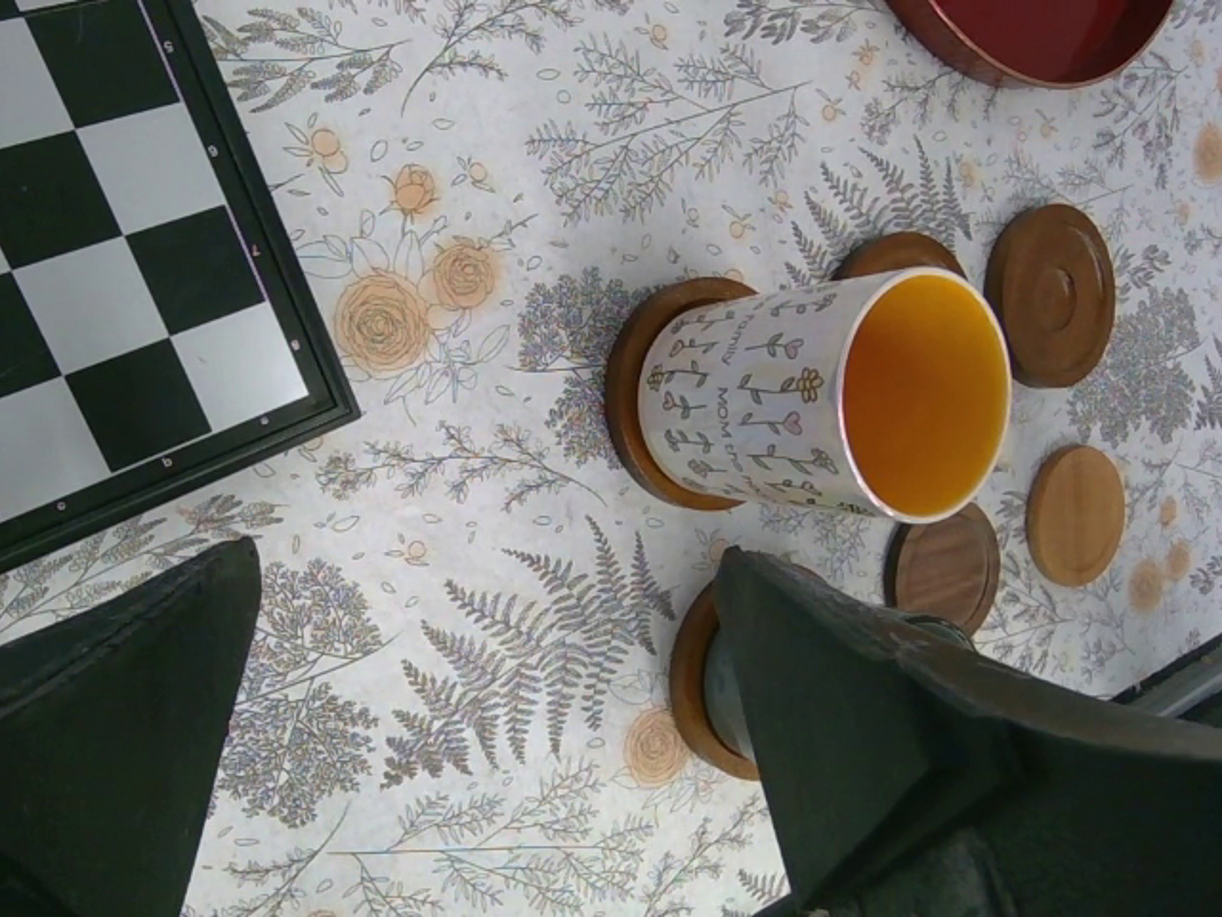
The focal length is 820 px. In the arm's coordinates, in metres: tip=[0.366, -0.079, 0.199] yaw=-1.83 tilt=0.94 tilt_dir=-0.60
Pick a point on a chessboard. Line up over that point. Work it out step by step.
Chessboard: at (6, 329)
Going straight down, the gripper lands at: (297, 511)
Error right in the image ≈ -0.095 m
Error up in the image ≈ 0.061 m
Image right, in the arm's axes = (cos(yaw), sin(yaw)) = (cos(-1.83), sin(-1.83)) = (-0.256, -0.967)
Image up, in the arm's axes = (-sin(yaw), cos(yaw)) = (0.967, -0.256)
Move = error right × image right + error up × image up = -0.095 × (-0.256, -0.967) + 0.061 × (0.967, -0.256) = (0.083, 0.076) m
Target = tip + move = (0.366, -0.079) + (0.083, 0.076) = (0.449, -0.003) m
Length of the move = √(0.083² + 0.076²) = 0.113 m
Lined up already (within 0.02 m)? 0.113 ≥ 0.02, so no
